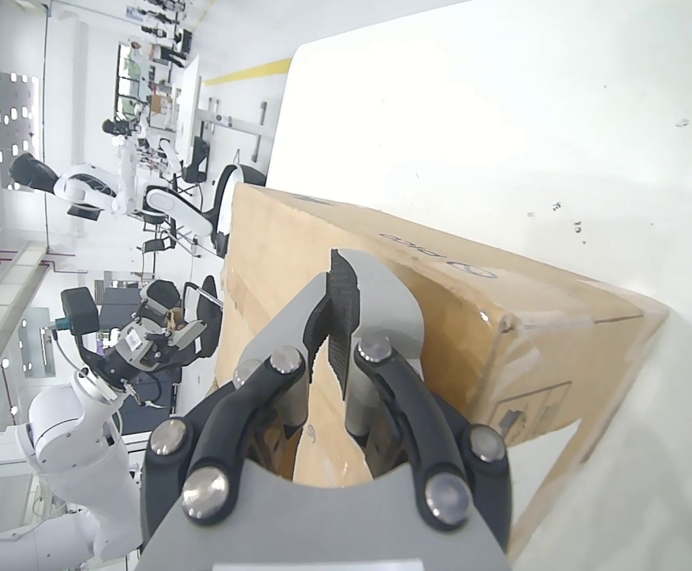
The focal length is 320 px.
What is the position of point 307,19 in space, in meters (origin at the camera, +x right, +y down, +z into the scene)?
(-0.241, -1.649, 1.880)

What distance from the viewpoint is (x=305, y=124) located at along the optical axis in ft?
1.779

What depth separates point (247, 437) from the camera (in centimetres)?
6.8

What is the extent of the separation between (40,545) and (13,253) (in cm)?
742.3

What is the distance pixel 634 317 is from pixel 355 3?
6.318 feet

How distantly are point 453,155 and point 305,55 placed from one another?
0.433 m

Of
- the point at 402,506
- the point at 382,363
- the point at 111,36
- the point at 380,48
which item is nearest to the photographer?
the point at 402,506

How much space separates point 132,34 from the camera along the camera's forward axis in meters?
5.036

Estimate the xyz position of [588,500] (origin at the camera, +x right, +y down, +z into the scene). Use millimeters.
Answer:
(148, 132, 190)

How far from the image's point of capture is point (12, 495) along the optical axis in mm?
3876

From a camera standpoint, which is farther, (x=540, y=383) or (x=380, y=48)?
(x=380, y=48)

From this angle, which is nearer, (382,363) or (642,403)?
(382,363)

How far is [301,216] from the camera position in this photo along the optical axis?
0.646ft

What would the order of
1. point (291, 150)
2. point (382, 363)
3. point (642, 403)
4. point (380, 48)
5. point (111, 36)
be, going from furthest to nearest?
point (111, 36) > point (291, 150) > point (380, 48) > point (642, 403) > point (382, 363)

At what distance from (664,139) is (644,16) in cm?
7.5

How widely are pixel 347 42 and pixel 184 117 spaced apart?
1.906m

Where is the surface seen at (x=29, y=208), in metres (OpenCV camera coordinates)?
(-5.663, -1.364, 5.234)

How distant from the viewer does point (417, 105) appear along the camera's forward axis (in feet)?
1.041

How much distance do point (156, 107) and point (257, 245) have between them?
178.59 inches

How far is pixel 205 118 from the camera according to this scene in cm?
175.9

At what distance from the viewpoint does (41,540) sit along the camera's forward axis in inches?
18.16

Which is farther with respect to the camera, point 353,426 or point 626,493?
point 626,493

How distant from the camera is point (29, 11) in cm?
438.9
